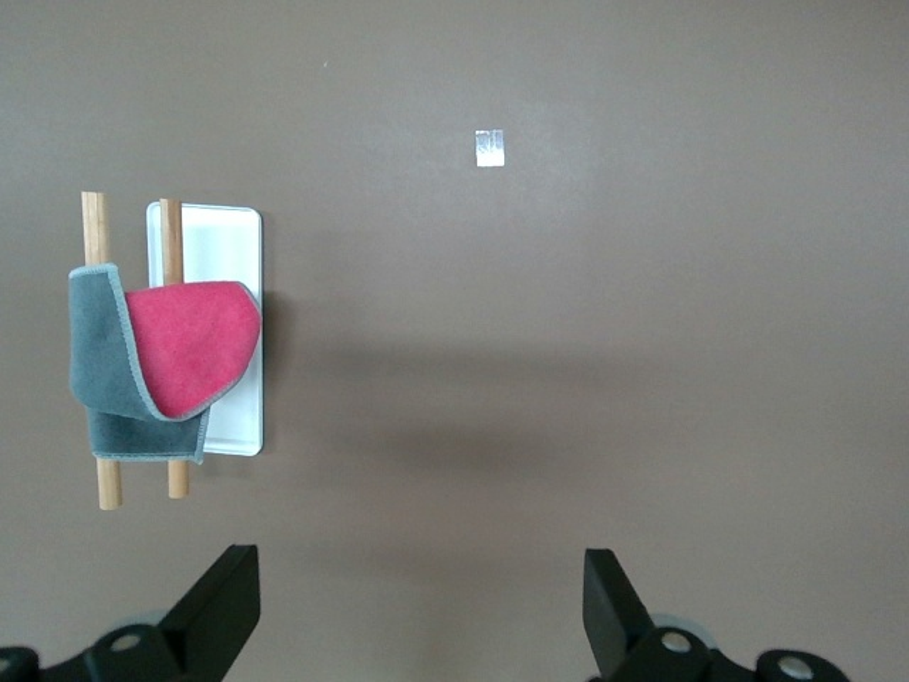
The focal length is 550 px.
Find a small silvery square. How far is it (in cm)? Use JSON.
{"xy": [490, 145], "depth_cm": 49.3}
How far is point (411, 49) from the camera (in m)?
0.482
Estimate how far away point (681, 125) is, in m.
0.483
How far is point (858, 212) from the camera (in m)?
0.488
